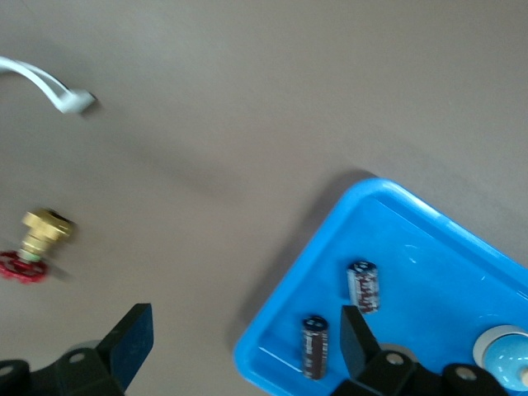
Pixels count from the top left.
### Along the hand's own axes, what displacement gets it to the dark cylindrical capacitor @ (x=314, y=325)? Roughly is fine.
Go 61mm to the right, 86mm down and 170mm forward.

